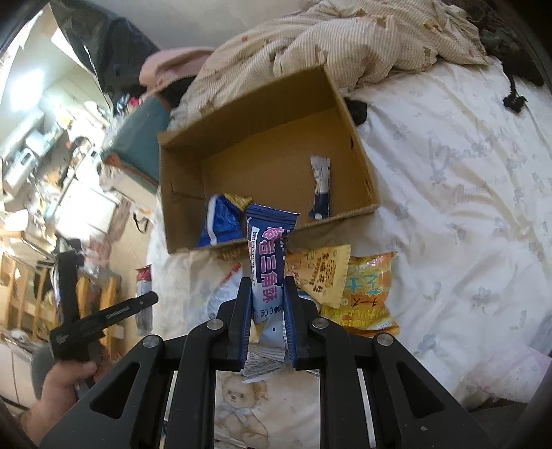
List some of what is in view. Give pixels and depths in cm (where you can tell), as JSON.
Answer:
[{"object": "slim white-and-navy packet", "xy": [319, 187], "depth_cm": 27.8}, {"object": "orange triangular bag", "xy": [324, 273], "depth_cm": 20.2}, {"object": "yellow-orange bag", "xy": [369, 294], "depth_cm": 17.6}, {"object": "open cardboard box", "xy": [179, 193], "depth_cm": 32.7}, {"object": "rumpled checked duvet", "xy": [345, 38]}, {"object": "blue chip bag", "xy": [221, 221], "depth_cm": 30.3}]

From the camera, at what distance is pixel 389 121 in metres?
0.277

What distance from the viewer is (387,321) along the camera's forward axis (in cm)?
16.7

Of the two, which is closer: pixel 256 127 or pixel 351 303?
pixel 351 303

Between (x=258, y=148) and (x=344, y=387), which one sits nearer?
(x=344, y=387)

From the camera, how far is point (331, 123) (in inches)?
11.18

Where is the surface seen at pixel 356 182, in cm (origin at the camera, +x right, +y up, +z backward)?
(12.1, 6.4, -26.7)

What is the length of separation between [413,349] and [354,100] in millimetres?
411

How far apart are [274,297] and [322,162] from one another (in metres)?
0.231

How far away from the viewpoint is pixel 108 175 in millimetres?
776

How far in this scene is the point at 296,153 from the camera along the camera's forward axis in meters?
0.307

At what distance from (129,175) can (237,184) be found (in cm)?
47.2

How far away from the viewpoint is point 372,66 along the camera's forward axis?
0.301 m

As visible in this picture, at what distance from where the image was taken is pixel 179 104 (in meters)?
0.821

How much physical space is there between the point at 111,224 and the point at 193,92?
2.338 meters

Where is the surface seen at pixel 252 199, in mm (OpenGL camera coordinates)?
(-24, 48, -336)

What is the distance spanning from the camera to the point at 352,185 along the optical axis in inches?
10.60

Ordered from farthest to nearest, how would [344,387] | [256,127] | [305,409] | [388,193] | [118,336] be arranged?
[118,336]
[256,127]
[388,193]
[305,409]
[344,387]
